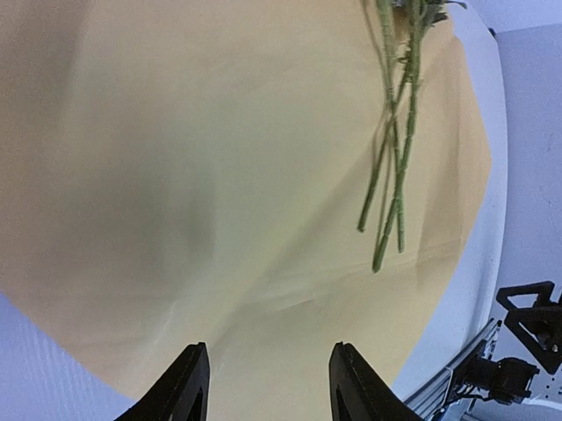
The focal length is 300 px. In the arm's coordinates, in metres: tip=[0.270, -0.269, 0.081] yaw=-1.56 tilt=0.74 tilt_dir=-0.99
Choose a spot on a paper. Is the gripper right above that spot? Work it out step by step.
Paper: pixel (186, 155)
Going straight down, the gripper lands at: (187, 290)
Error right in the picture ≈ 0.002 m
Error up in the picture ≈ 0.073 m
Picture right, in the arm's axes = (cos(yaw), sin(yaw)) = (cos(-1.56), sin(-1.56)) = (0.011, -1.000)
Picture up, in the arm's axes = (-sin(yaw), cos(yaw)) = (1.000, 0.011)
Move = error right · picture right + error up · picture up = 0.002 · (0.011, -1.000) + 0.073 · (1.000, 0.011) = (0.073, -0.001) m
Target = tip + move = (0.270, -0.269) + (0.073, -0.001) = (0.343, -0.270) m
Distance to move = √(0.073² + (-0.001)²) = 0.073 m
Lined up (within 0.02 m)? 0.073 ≥ 0.02, so no
